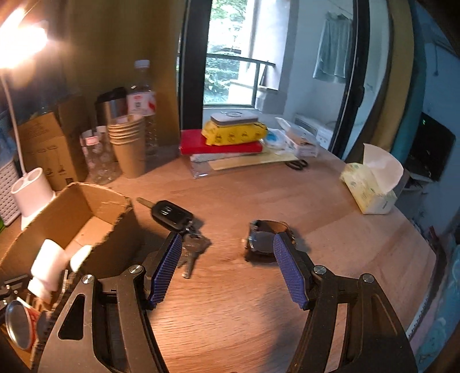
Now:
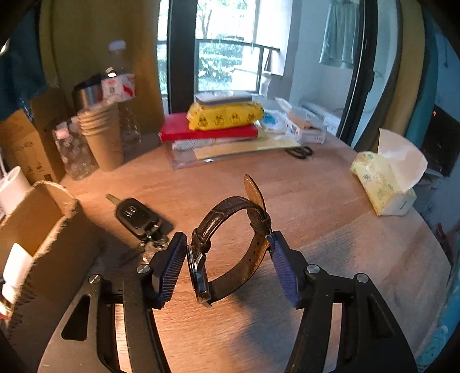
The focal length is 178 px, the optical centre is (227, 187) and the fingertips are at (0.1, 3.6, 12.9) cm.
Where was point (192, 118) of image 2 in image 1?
[208, 135]
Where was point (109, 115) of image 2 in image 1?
[138, 127]
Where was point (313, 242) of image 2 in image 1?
[311, 233]
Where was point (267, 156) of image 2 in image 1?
[271, 168]
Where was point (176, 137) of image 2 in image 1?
[194, 150]
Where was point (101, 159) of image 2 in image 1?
[127, 166]
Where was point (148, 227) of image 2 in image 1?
[185, 222]
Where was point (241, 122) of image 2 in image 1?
[249, 139]
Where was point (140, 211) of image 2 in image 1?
[176, 210]
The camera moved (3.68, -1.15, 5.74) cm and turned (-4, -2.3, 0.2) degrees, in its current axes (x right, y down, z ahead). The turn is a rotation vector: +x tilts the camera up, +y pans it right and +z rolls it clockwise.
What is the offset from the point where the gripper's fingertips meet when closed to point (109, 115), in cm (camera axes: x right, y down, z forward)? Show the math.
Same point in image 1: (138, 127)
Lens distortion: too large to triangulate
Depth: about 21.1 cm
Right of the camera: about -17.9 cm
Down from the camera: about -11.1 cm
Offset = (right, down, depth) - fingertips = (-17.9, -11.1, 21.1) - (0.1, 3.6, 12.9) = (-18.0, -14.7, 8.2) cm
If I closed now, would that point be between the fingertips? no
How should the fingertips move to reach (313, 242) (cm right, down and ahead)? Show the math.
Same point in image 1: (311, 233)
Lens distortion: noticeable, but triangulation still works here
With the camera's turn undone = (311, 233) rotated by (4, 2.3, -0.2) degrees = (319, 220)
Disparity in y = 220 - 242 = -22 px
Pixels from centre = 220 - 187 = 33 px
Depth = (focal length * move down - pixels from centre * move ahead) / disparity = (178 * (-1.15) - 33 * 5.74) / (-22) = (-204.7 - 189.42) / (-22) = -394.12 / (-22) = 17.9 cm
Right of the camera: about 9.9 cm
Down from the camera: about 6.3 cm
Offset = (right, down, depth) - fingertips = (9.9, 6.3, 17.9) - (0.1, 3.6, 12.9) = (9.8, 2.7, 5.0) cm
If I closed now, would that point be between the fingertips? no
